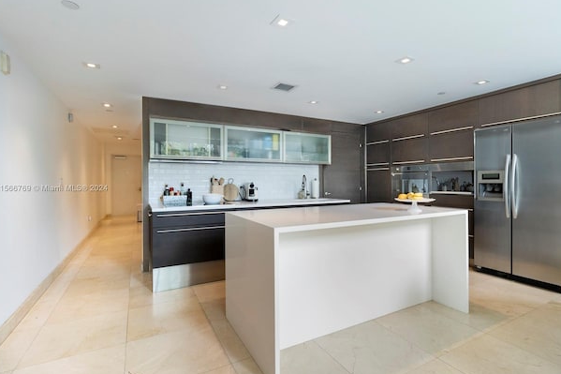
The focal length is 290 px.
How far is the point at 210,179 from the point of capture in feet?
14.9

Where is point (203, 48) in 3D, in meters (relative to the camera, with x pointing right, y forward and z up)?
(-0.67, 2.59, 1.22)

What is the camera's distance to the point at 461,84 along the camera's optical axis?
11.4 feet

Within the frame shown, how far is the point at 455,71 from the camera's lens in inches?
121

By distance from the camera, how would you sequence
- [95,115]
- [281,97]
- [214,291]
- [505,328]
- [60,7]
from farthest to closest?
[95,115], [281,97], [214,291], [505,328], [60,7]

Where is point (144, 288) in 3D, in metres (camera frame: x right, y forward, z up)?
(-1.59, 3.47, -1.19)

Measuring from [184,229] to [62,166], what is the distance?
2192 millimetres

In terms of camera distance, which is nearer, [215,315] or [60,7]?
[60,7]

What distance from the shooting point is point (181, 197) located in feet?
12.9

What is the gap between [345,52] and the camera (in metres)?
2.66

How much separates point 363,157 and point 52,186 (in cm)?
499

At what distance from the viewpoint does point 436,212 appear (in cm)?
255

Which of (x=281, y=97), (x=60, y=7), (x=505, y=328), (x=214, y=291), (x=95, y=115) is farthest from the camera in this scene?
(x=95, y=115)

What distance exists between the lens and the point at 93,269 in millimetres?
4180

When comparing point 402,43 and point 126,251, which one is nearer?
point 402,43

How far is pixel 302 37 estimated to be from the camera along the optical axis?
7.82ft

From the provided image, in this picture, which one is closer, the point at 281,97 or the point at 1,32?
the point at 1,32

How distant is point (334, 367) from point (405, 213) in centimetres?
134

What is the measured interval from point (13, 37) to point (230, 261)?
2.52m

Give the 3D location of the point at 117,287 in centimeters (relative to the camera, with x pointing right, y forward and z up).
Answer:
(-192, 349, -118)

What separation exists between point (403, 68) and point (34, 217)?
162 inches

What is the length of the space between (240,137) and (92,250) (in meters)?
3.40

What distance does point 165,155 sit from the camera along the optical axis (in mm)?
4002
